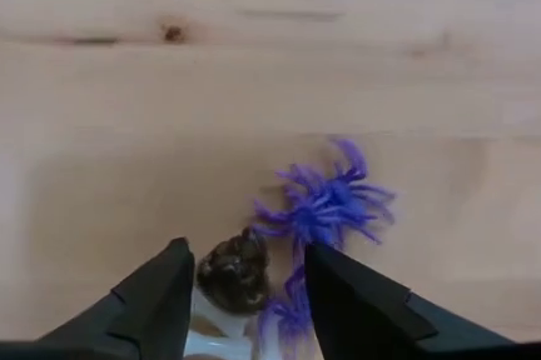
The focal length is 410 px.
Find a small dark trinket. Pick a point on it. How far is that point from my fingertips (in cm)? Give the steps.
Where the fingertips would meet: pixel (254, 262), depth ≈ 11.0 cm
Small dark trinket: pixel (232, 270), depth ≈ 10.4 cm
Forward = object depth − fingertip depth = 10.4 − 11.0 = -0.6 cm
Right of the fingertips ≈ -0.6 cm
Down from the fingertips ≈ 0.1 cm
Straight-line distance = √(forward² + right² + down²) = √((-0.6)² + (-0.6)² + 0.1²) = 0.9 cm
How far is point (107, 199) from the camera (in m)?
0.114
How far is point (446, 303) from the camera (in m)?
0.128
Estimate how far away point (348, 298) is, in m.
0.077
